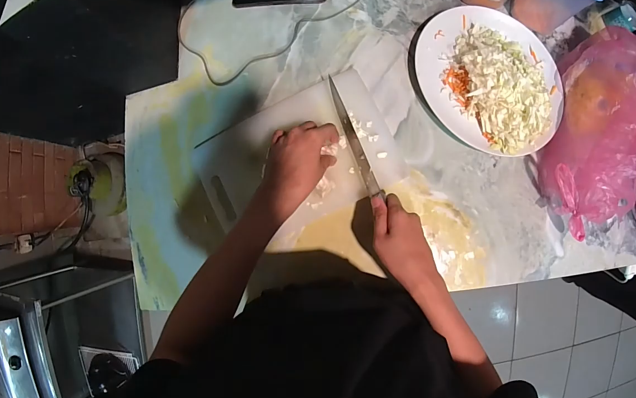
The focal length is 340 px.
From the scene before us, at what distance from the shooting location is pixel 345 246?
1.675 ft

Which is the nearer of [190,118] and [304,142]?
[304,142]

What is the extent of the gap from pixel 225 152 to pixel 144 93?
20.9 cm

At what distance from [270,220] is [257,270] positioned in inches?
7.35

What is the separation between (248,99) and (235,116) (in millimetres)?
35

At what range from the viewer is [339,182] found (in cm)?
51.3

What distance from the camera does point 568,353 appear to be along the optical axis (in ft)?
4.386

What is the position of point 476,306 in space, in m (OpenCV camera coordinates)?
(0.725, 0.471, 1.375)

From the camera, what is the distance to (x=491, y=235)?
49.8 cm

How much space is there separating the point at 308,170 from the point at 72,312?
1734 millimetres

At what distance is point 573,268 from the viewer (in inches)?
19.14

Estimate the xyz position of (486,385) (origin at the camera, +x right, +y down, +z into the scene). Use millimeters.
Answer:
(190, 202, 306)

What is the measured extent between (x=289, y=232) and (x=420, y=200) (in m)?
0.207

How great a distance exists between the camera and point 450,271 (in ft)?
1.642

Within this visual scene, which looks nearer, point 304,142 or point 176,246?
point 304,142

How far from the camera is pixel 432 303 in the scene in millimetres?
374

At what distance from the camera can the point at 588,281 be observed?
1.072 m

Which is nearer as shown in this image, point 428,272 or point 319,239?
point 428,272

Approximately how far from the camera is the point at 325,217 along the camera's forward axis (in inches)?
20.23

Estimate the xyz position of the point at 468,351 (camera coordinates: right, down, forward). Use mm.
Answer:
(184, 180, 357)

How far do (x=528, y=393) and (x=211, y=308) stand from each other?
1.242 ft
